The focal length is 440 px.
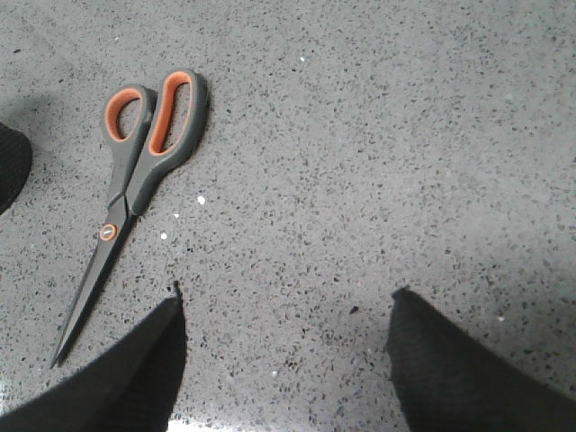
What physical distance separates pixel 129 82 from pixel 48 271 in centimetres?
14.6

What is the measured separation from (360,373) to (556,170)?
0.442ft

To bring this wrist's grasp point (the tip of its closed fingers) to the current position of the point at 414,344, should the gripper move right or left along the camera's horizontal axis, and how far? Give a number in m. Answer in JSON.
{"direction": "right", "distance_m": 0.026}

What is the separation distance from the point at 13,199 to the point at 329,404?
263mm

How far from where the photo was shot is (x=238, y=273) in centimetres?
24.4

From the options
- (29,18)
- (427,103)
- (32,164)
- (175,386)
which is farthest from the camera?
(29,18)

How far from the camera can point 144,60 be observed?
33.6 cm

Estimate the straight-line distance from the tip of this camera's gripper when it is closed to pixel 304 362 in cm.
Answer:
10.7

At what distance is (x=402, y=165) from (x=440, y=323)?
154 mm

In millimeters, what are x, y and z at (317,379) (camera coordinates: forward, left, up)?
(210, -12, -82)

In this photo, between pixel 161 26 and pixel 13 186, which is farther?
pixel 161 26

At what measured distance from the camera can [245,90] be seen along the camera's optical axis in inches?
11.57

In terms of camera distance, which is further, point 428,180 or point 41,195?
point 41,195

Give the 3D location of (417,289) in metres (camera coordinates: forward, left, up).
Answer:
(0.212, -0.060, -0.040)

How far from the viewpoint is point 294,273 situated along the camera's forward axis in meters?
0.234

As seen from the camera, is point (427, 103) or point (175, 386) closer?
point (175, 386)

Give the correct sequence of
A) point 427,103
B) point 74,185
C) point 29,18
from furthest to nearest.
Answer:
point 29,18, point 74,185, point 427,103

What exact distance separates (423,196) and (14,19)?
41.1 cm

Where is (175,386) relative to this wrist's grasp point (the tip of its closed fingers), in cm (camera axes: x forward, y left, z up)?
(-1.6, 2.7, -0.9)

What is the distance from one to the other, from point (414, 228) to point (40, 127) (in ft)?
0.950

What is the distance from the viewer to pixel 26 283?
0.941ft

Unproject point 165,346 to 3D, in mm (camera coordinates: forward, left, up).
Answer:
(94, 27, -29)

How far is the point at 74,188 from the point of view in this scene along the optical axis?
30.6cm

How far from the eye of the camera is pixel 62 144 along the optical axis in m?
0.327

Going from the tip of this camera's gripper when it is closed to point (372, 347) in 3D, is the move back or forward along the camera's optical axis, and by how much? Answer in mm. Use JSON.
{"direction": "forward", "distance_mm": 91}

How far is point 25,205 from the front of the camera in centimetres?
31.4

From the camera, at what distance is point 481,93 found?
24.1cm
